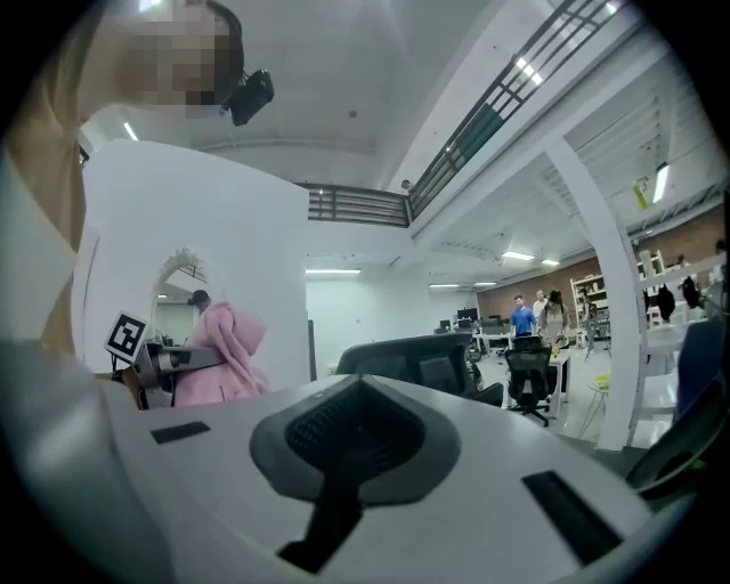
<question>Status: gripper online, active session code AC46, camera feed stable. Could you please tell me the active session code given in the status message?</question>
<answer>The active session code is AC46.</answer>
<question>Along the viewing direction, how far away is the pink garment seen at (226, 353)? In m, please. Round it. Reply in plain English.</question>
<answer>The pink garment seen at (226, 353) sits about 0.2 m away.</answer>
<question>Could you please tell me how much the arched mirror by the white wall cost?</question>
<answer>Sorry, the photo can't show its price.</answer>
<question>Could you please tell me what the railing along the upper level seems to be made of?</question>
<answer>The railing seems to be made of metal.</answer>
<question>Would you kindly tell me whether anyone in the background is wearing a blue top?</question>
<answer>Yes, a person in the background is wearing a blue top.</answer>
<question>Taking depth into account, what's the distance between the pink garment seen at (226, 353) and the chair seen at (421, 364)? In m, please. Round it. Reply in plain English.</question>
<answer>About 0.4 m.</answer>
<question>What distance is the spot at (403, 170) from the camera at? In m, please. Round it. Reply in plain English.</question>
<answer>I'd estimate 4.3 m.</answer>
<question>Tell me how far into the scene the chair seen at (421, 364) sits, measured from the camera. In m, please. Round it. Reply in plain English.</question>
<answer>Looks like 0.3 m.</answer>
